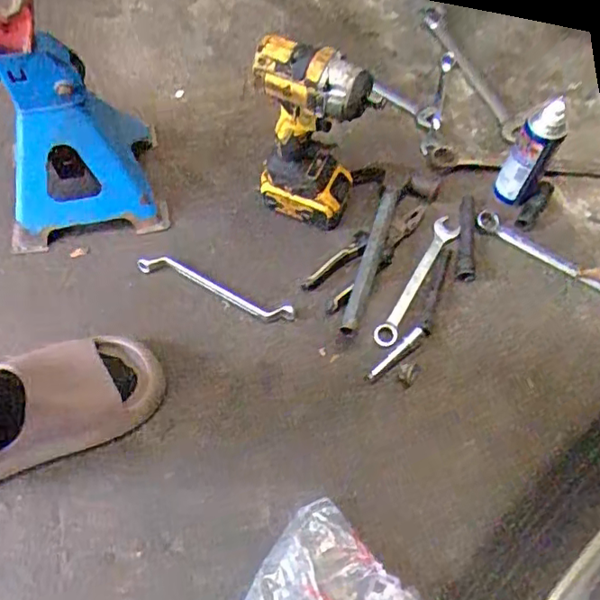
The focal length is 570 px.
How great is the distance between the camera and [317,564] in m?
0.581

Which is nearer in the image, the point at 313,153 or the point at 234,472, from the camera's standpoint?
the point at 234,472

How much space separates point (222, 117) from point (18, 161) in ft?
0.947

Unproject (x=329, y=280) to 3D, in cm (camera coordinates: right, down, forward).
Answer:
(3.8, -2.5, 74.9)

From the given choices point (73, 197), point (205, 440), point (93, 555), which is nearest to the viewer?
point (93, 555)

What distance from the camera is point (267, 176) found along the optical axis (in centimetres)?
75.7

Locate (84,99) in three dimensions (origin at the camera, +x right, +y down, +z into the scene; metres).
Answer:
(-0.231, -0.215, 0.615)

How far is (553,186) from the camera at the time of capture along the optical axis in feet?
2.751

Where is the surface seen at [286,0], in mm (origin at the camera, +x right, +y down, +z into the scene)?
(-23, -523, 1002)

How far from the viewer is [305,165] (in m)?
0.735

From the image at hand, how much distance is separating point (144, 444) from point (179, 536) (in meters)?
0.105

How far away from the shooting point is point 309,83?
0.586 meters

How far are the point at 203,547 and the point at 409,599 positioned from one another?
8.45 inches

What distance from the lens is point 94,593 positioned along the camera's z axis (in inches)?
22.37

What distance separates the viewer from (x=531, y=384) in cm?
70.1

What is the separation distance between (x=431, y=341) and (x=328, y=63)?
0.345 meters

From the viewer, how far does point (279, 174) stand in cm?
74.7

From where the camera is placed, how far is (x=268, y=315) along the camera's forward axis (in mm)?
708

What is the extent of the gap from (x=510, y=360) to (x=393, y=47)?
25.11 inches

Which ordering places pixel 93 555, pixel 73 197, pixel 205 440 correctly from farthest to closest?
pixel 73 197
pixel 205 440
pixel 93 555

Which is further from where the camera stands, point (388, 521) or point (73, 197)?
point (73, 197)

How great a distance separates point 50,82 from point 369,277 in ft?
1.364

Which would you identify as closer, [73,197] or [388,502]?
[388,502]
